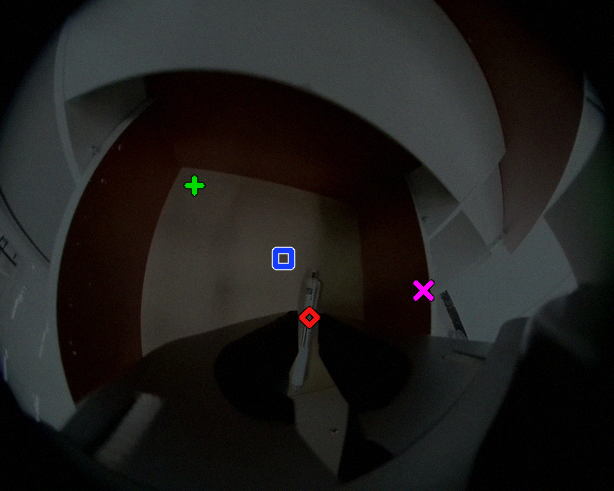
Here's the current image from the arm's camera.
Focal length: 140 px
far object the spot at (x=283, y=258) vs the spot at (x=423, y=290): spot at (x=283, y=258)
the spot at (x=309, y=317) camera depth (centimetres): 15.2
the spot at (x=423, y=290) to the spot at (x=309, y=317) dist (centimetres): 12.6
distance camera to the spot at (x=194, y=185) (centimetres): 15.3
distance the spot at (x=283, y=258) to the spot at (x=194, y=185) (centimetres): 15.2
